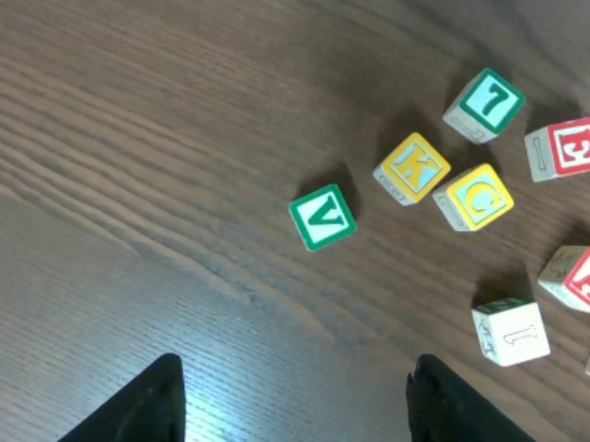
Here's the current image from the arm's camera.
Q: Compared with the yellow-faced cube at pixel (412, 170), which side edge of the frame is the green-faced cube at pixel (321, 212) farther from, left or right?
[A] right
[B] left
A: A
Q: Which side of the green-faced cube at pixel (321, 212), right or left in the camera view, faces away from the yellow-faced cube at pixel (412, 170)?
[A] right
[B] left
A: B
